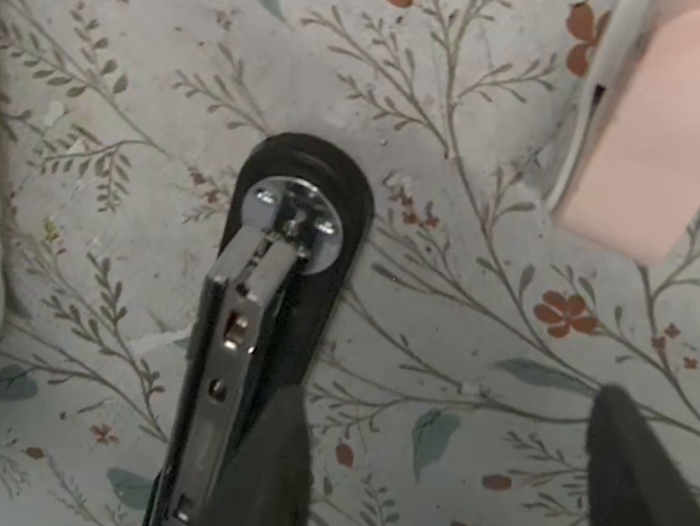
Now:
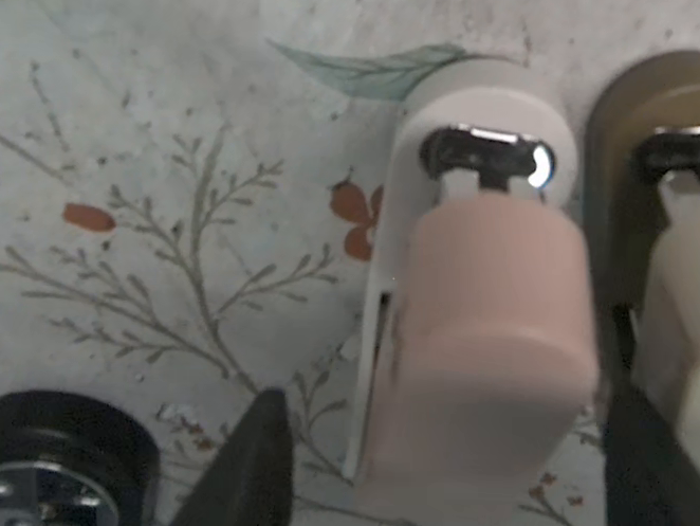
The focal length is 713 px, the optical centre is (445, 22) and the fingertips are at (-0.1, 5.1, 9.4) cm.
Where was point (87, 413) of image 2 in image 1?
[340, 159]
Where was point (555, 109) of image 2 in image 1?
out of view
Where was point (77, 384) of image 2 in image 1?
[338, 137]
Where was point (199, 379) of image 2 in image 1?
[425, 154]
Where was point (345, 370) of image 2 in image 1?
[537, 172]
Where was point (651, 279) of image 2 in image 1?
out of view
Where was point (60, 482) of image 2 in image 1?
[314, 203]
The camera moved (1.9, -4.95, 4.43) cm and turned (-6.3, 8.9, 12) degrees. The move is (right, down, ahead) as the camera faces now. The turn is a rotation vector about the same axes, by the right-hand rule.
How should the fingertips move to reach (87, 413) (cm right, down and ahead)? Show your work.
Same point in image 1: (340, 159)
Lens distortion: small
Without the rotation = (340, 159) rotated by (6.3, -8.9, -12) degrees = (250, 113)
Disparity in y = 113 − 413 = -300 px
Pixels from centre = 113 − 22 = 91 px
Depth = (focal length × move down − pixels from centre × move ahead) / disparity = (713 × (-4.95) − 91 × 4.43) / (-300) = (-3529.35 − 403.13) / (-300) = -3932.48 / (-300) = 13.1 cm
Right of the camera ≈ -6.6 cm
Down from the camera ≈ 6.7 cm
From the fingertips = (right, down, depth) − fingertips = (-6.6, 6.7, 13.1) − (-0.1, 5.1, 9.4) = (-6.5, 1.6, 3.7) cm
Between the fingers? no
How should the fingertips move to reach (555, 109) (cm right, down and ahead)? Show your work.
Same point in image 1: out of view, so can't triangulate
Estimated depth ≈ 10.1 cm
Right of the camera = (x − centre x) × depth / focal length = (555 − 445) × 10.1 / 713 = 1.6 cm
Down from the camera = (y − centre y) × depth / focal length = (109 − 22) × 10.1 / 713 = 1.2 cm
From the fingertips = (right, down, depth) − fingertips = (1.6, 1.2, 10.1) − (-0.1, 5.1, 9.4) = (1.7, -3.9, 0.7) cm
Between the fingers? no
